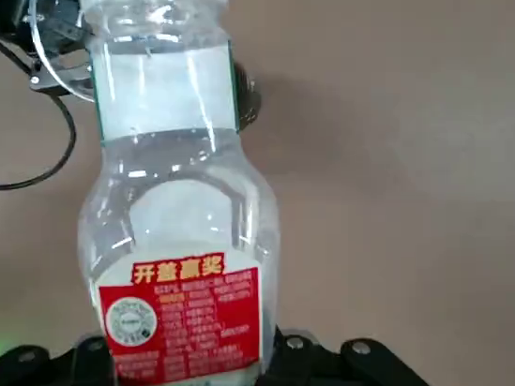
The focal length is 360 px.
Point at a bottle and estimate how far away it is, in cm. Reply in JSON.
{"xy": [179, 221], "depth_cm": 9.9}
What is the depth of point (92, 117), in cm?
63.2
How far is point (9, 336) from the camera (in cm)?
68.9
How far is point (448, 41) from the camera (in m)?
0.50
